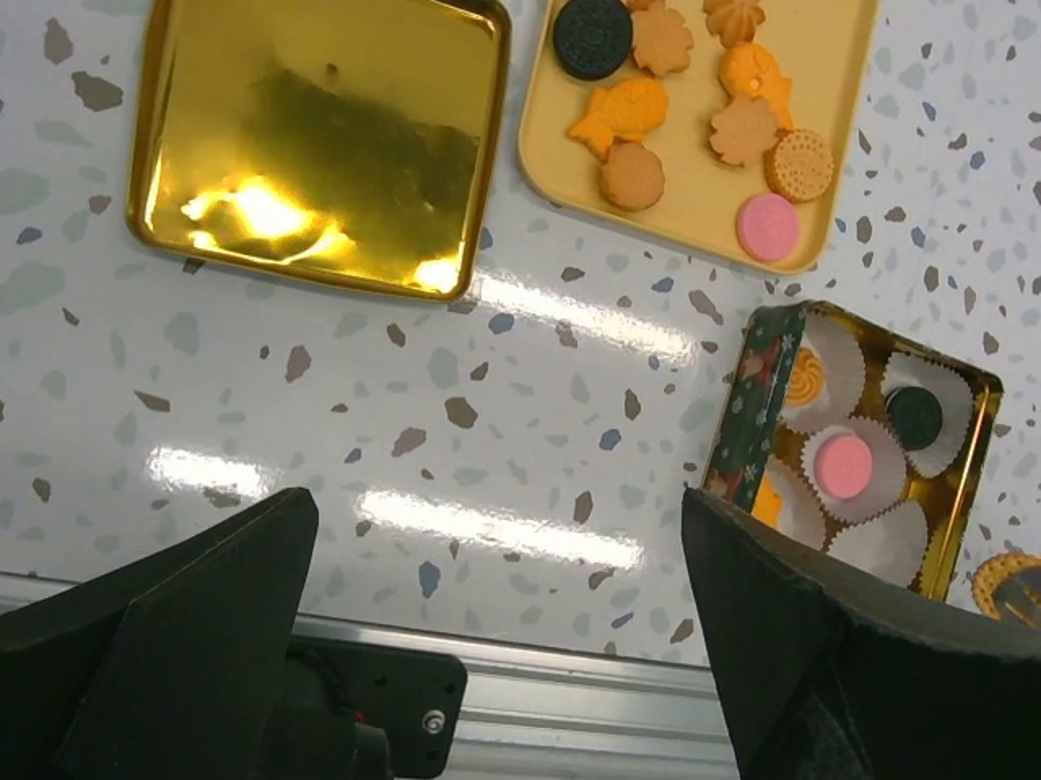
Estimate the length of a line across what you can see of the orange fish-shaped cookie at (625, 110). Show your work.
Physical size ≈ 6.1 cm
Opposite edges: (573, 137), (664, 90)
Size in pixels = √((664 - 573)² + (137 - 90)²) = 102 px
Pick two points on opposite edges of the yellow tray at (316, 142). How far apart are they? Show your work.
Physical size ≈ 18.0 cm
Opposite edges: (139, 111), (493, 153)
Size in pixels = √((493 - 139)² + (153 - 111)²) = 356 px
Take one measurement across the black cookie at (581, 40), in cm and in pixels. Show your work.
Physical size ≈ 4.5 cm
Opposite edges: (553, 40), (631, 40)
Size in pixels = 631 - 553 = 78 px
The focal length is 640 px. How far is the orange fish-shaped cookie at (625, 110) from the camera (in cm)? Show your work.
Distance from the camera = focal length · physical size / size in pixels = 640 · 6.1 / 102 = 38.3 cm
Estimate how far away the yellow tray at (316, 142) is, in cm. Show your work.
Distance from the camera = focal length · physical size / size in pixels = 640 · 18.0 / 356 = 32.4 cm
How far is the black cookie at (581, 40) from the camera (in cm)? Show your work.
Distance from the camera = focal length · physical size / size in pixels = 640 · 4.5 / 78 = 36.9 cm
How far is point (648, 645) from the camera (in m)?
0.414
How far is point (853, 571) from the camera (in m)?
0.094
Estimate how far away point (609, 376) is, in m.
0.396
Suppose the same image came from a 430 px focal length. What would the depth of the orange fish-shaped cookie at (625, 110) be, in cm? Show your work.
Distance from the camera = focal length · physical size / size in pixels = 430 · 6.1 / 102 = 25.7 cm
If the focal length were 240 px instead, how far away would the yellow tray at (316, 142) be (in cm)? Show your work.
Distance from the camera = focal length · physical size / size in pixels = 240 · 18.0 / 356 = 12.1 cm
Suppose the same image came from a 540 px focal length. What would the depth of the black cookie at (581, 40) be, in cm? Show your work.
Distance from the camera = focal length · physical size / size in pixels = 540 · 4.5 / 78 = 31.2 cm
